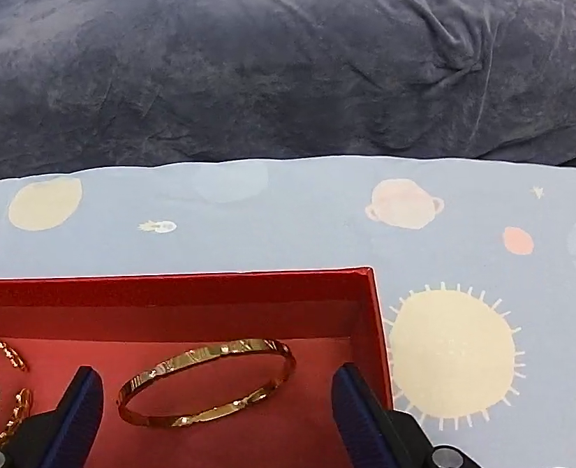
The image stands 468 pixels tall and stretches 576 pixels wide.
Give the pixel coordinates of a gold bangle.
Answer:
(208, 382)

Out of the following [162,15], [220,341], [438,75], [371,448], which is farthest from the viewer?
[438,75]

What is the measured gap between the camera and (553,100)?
0.626 metres

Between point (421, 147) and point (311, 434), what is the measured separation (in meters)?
0.651

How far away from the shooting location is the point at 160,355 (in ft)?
0.560

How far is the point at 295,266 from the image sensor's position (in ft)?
0.665

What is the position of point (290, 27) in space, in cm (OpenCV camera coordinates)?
(1.3, -29.4, 57.0)

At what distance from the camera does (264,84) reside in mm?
618

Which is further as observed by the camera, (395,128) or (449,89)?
(395,128)

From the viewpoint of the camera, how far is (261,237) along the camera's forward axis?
0.700ft

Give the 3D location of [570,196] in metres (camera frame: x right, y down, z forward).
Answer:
(0.180, -0.026, 0.231)

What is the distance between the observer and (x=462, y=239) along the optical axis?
211mm

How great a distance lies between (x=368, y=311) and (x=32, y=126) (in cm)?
68.6

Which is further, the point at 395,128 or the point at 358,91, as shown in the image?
the point at 395,128

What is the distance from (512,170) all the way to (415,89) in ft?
1.449

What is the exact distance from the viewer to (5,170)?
2.197 ft

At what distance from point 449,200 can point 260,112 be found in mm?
477

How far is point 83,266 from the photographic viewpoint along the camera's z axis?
0.205m
